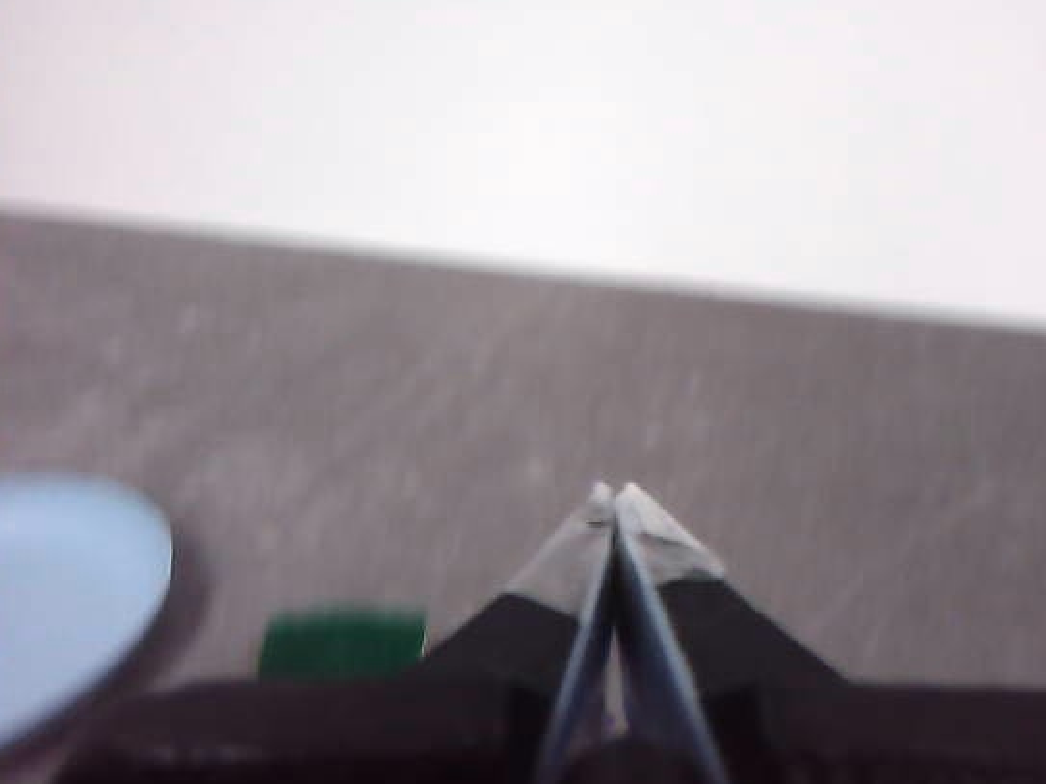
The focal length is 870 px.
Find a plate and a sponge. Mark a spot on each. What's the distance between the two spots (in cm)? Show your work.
Plate: pixel (62, 590), depth: about 42.4 cm
Sponge: pixel (345, 640), depth: about 36.5 cm
Gap in the image plane: about 15.6 cm
Depth gap = 42.4 - 36.5 = 5.9 cm
Straight-line distance = sqrt(gap in the image plane^2 + depth gap^2) = sqrt(15.6^2 + 5.9^2) = 16.7 cm
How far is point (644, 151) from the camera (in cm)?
77.2
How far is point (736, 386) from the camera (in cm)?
64.3
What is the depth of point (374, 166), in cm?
83.4
